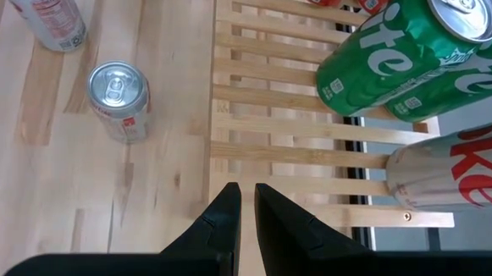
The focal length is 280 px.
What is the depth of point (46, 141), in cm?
36.2
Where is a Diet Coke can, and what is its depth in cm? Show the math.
Location: (444, 168)
Opposite edges: (441, 137), (451, 210)
Size in pixels = sqrt((451 - 441)**2 + (210 - 137)**2) = 74 px
True size ~ 6.0 cm
Distance from the camera = focal length * true size / size in pixels = 280 * 6.0 / 74 = 22.7 cm
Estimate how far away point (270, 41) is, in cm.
28.4
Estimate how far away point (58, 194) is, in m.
0.352
